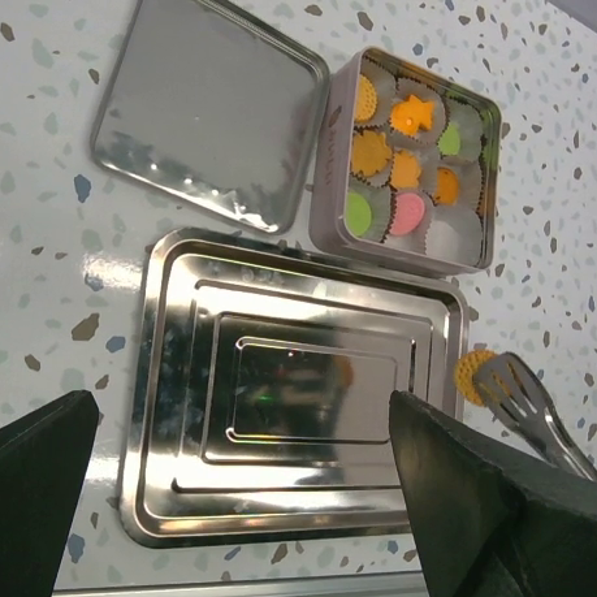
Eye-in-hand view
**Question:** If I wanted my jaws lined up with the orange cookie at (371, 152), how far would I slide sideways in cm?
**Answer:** Right by 10.8 cm.

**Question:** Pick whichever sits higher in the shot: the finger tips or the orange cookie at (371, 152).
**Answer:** The orange cookie at (371, 152).

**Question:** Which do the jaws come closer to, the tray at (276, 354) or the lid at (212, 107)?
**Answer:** The tray.

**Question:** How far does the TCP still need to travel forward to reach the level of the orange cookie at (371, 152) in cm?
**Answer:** Around 35.2 cm.

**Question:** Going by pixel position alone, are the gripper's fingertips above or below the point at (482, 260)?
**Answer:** Below.

